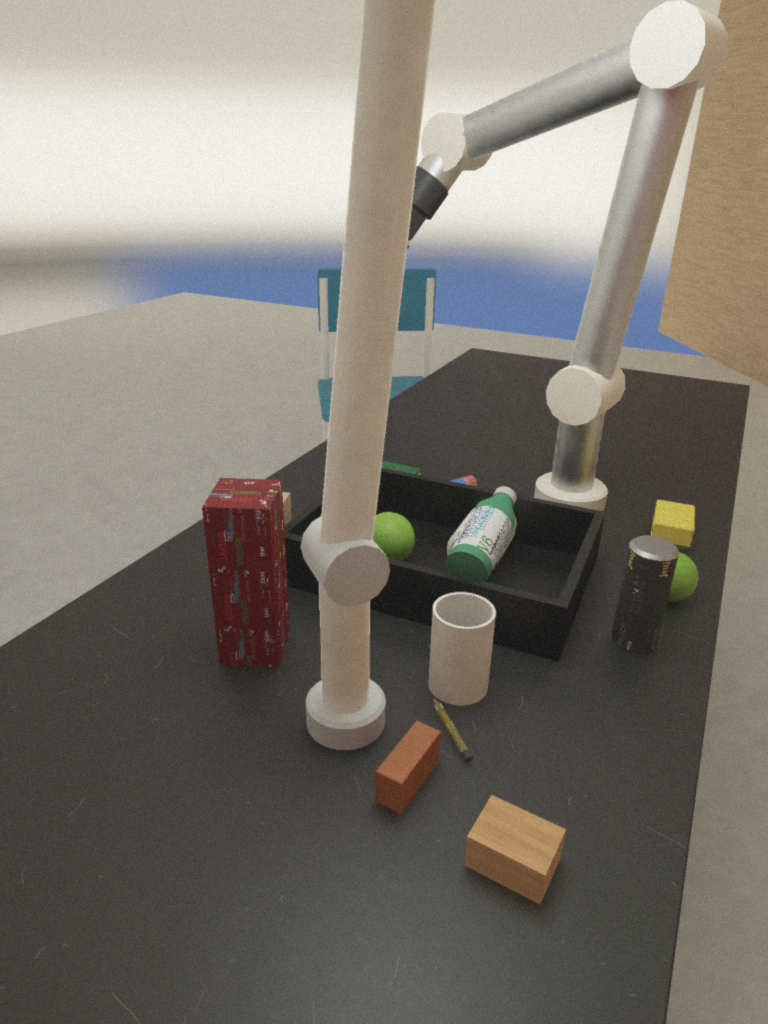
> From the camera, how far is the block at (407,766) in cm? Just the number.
63
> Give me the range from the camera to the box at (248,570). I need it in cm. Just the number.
75
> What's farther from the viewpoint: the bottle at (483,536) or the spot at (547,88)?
spot at (547,88)
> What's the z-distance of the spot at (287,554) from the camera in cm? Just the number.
93
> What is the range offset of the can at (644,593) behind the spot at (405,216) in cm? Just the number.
29
